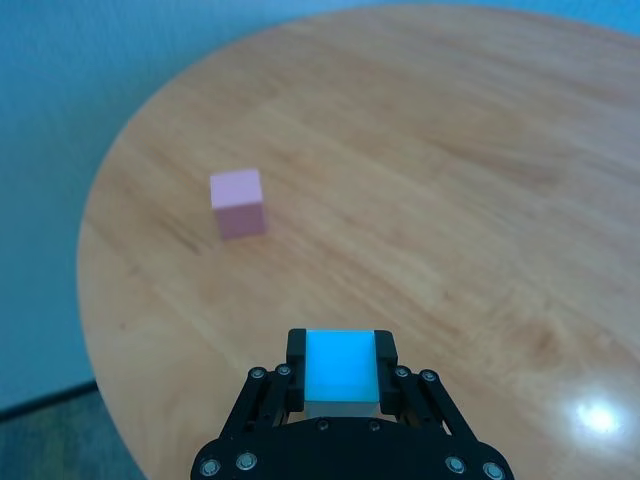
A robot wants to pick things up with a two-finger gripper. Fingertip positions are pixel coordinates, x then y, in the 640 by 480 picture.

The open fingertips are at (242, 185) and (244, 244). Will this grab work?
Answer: Yes

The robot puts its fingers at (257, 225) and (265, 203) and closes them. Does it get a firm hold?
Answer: No

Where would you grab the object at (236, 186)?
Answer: [[201, 219], [281, 207]]

